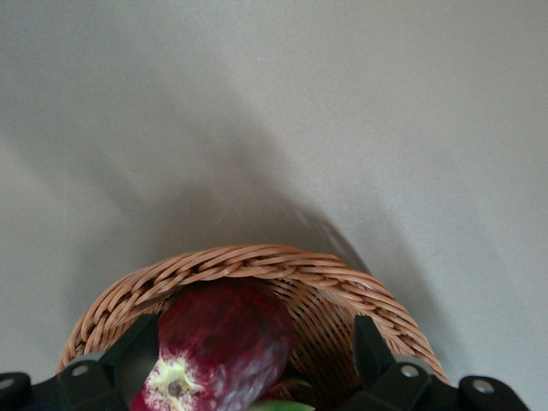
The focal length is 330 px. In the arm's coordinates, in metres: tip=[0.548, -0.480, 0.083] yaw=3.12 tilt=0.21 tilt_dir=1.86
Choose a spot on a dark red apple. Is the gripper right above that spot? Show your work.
Dark red apple: at (225, 338)
Spot straight below the gripper: (255, 306)
Offset right in the picture ≈ -0.016 m
Offset up in the picture ≈ -0.009 m
Picture right, in the arm's axes = (cos(yaw), sin(yaw)) = (cos(3.12), sin(3.12)) = (-1.000, 0.022)
Picture up, in the arm's axes = (-sin(yaw), cos(yaw)) = (-0.022, -1.000)
Move = offset right × picture right + offset up × picture up = -0.016 × (-1.000, 0.022) + (-0.009) × (-0.022, -1.000) = (0.016, 0.009) m
New position = tip + move = (0.548, -0.480) + (0.016, 0.009) = (0.564, -0.471) m
Length of the move = √(0.016² + 0.009²) = 0.018 m
Lined up (within 0.02 m)? 0.018 < 0.02, so yes
